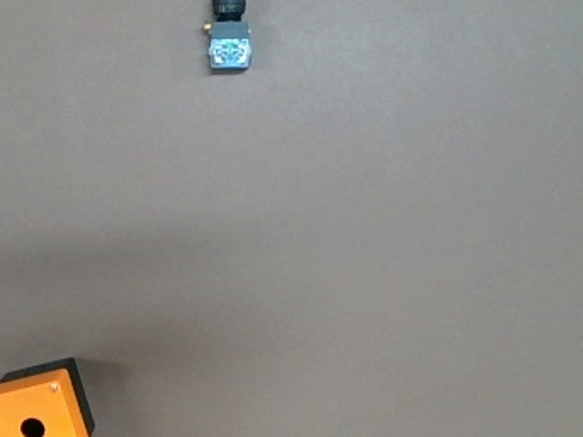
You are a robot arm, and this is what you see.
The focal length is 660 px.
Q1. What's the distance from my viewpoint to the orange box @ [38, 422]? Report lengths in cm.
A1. From the lens, the orange box @ [38, 422] is about 56.4 centimeters away.

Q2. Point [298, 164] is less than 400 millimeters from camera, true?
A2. no

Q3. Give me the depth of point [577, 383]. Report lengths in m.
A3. The z-distance from the camera to point [577, 383] is 0.658 meters.

